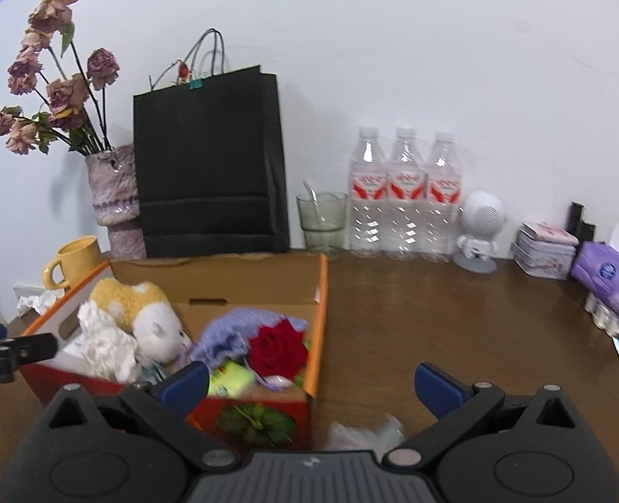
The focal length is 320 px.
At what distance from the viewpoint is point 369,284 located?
0.462 meters

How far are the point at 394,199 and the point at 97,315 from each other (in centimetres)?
44.4

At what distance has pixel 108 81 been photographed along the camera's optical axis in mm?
393

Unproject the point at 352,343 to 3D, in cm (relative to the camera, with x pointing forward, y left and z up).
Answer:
(33.7, -4.7, -10.1)

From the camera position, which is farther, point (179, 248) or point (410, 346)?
point (179, 248)

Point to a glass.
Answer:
(323,221)

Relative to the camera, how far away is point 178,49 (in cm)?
49.6

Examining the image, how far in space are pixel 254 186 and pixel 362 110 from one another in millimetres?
227

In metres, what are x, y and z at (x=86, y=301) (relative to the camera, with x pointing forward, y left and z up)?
(0.353, 0.306, -0.059)

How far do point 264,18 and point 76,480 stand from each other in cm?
63.1

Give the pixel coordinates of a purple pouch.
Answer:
(235, 332)

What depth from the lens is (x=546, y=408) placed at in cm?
6.3

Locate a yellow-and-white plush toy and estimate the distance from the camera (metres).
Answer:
(142, 311), 0.315 metres

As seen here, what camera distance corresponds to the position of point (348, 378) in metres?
0.288

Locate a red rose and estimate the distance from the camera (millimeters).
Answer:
[278, 345], 269 millimeters

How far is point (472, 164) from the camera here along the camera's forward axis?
496mm

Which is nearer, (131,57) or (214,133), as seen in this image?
(214,133)

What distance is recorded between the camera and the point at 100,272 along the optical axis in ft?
1.278

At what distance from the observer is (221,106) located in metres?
0.434

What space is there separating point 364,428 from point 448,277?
321 mm

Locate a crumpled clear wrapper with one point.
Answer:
(363, 434)

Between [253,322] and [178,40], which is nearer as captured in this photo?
[253,322]

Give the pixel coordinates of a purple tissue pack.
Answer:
(614, 281)
